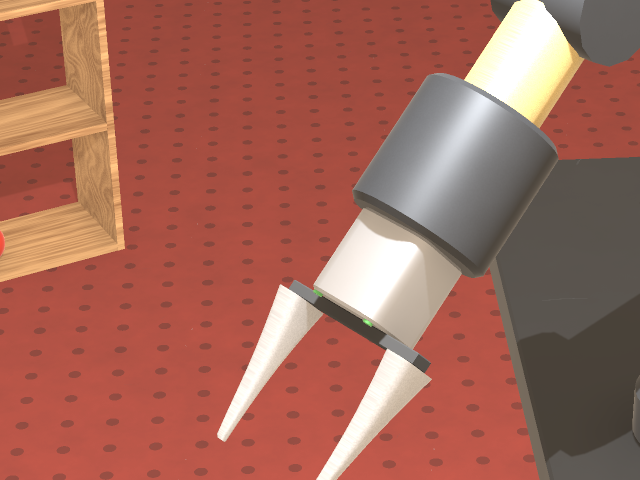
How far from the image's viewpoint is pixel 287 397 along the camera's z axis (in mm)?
2333

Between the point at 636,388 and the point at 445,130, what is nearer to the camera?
the point at 445,130

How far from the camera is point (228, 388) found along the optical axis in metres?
2.354

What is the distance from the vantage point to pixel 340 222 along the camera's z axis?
8.995 ft

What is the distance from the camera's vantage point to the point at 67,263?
8.694ft

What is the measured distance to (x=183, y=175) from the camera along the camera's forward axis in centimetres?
289.1

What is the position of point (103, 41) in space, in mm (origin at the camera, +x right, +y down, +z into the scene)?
(-299, -274, 2526)

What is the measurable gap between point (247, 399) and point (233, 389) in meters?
1.492

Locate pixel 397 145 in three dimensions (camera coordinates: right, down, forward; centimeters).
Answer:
(3.6, -4.3, 84.0)

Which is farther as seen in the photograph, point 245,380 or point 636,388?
point 636,388

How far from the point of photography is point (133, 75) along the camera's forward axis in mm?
3241

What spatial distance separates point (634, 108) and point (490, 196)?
229.6 centimetres

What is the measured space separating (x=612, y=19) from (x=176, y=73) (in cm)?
243.7

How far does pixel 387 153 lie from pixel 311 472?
138.6cm

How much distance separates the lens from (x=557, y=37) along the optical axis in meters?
0.846

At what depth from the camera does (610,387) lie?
3.670 feet

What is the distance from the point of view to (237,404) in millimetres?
867

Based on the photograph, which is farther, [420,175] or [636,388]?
[636,388]

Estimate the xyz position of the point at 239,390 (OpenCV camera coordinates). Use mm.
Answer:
(-38, 71, 870)

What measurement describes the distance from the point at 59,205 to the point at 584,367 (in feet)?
5.807

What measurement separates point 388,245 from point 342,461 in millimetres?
100
